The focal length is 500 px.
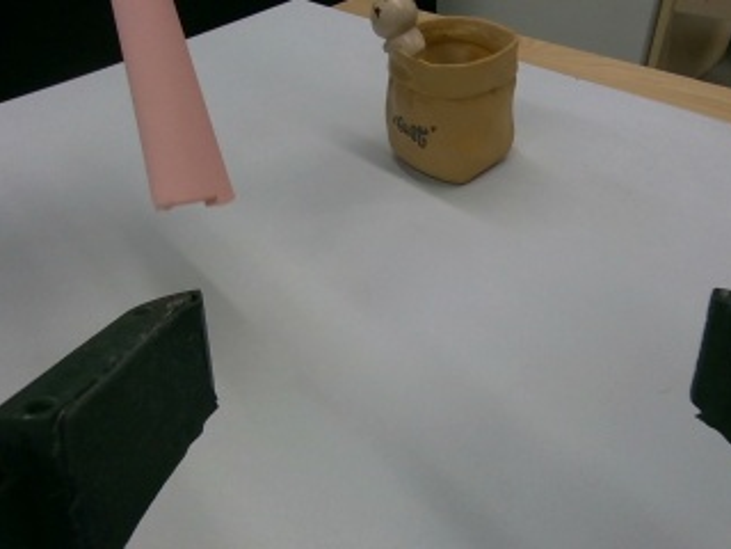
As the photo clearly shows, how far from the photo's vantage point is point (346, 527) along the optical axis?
0.174 m

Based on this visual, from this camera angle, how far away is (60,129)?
44.9 centimetres

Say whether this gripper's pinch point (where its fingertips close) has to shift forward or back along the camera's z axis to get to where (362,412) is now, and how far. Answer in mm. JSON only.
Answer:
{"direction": "forward", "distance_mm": 95}

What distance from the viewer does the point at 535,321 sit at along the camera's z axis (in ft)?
0.735

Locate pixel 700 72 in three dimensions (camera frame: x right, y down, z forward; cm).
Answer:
(107.5, -65.0, 149.9)

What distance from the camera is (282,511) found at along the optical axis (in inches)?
7.18

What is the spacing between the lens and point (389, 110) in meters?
0.314

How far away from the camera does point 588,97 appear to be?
36.5 cm

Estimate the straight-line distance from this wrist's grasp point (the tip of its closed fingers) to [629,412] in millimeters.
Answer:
122

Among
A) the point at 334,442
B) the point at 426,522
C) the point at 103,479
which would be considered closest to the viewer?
the point at 103,479

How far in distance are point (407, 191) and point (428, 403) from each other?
0.497 ft

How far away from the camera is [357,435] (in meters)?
0.199

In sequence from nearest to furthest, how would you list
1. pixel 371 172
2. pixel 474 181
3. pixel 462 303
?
pixel 462 303 < pixel 474 181 < pixel 371 172

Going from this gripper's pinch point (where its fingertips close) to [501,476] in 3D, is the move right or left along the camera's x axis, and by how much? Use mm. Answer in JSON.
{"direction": "right", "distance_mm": 32}

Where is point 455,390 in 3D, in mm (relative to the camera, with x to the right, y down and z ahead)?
(38, 48, 206)

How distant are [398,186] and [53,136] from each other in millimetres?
316

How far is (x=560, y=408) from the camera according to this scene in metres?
0.192

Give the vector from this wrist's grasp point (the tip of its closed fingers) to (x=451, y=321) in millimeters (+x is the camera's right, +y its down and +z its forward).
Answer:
(23, 16, 121)

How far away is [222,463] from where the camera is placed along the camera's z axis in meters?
0.200

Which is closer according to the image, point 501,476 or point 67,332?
point 501,476

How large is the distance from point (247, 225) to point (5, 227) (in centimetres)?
17.0

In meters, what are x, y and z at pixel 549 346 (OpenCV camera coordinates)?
(0.081, 0.032, 0.213)

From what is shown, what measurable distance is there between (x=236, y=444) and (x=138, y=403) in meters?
0.143

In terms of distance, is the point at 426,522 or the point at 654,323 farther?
the point at 654,323

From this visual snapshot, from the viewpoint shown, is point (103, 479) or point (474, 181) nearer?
point (103, 479)

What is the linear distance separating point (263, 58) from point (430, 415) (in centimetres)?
43.5

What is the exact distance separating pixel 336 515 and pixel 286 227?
0.174m
